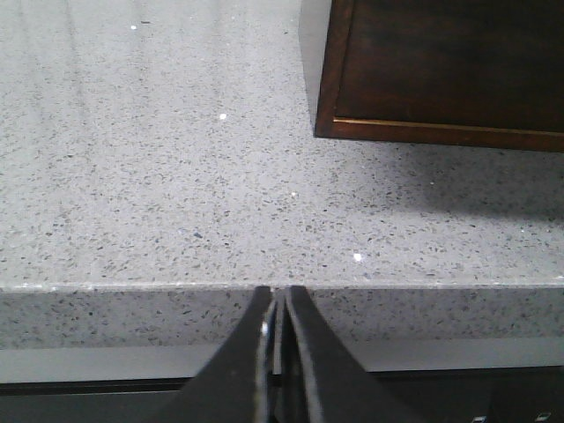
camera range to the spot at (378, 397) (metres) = 0.067
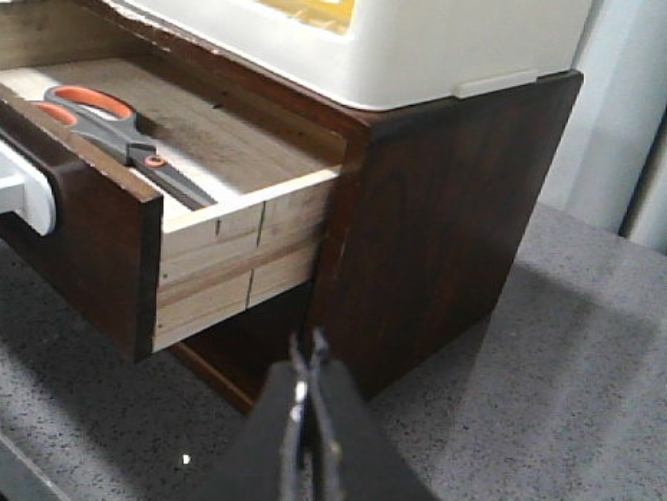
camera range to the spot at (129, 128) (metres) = 0.431
